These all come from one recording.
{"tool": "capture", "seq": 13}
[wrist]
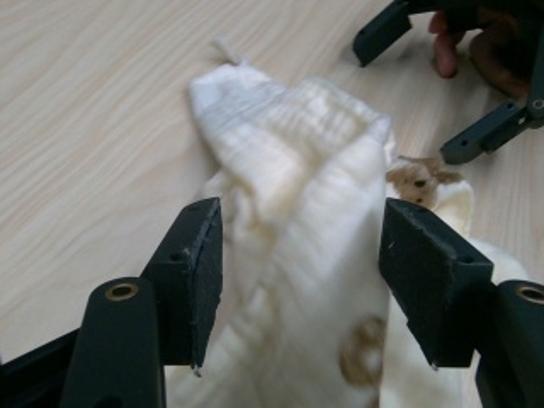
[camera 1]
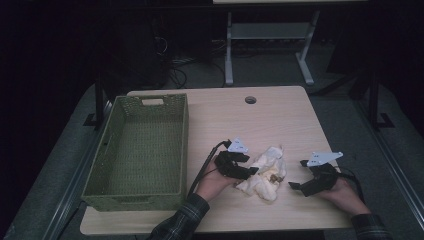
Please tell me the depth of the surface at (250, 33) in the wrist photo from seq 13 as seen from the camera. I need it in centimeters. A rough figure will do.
26
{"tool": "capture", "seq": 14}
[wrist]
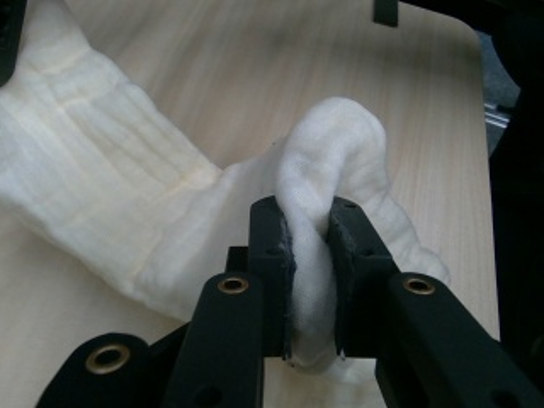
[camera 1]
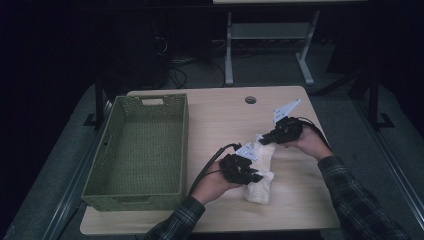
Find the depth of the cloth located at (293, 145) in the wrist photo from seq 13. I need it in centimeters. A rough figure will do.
16
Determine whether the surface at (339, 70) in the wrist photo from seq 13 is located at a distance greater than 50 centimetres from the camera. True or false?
False
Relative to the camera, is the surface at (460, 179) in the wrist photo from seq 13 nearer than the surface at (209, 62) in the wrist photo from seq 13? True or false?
True
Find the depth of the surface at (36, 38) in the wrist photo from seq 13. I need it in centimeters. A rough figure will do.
22
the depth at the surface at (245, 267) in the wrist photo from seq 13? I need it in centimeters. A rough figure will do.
13
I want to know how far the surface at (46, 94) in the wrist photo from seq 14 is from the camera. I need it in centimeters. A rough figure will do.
12
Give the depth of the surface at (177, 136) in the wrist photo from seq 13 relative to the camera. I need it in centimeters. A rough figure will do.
19
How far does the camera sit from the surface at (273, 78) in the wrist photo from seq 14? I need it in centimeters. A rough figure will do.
25
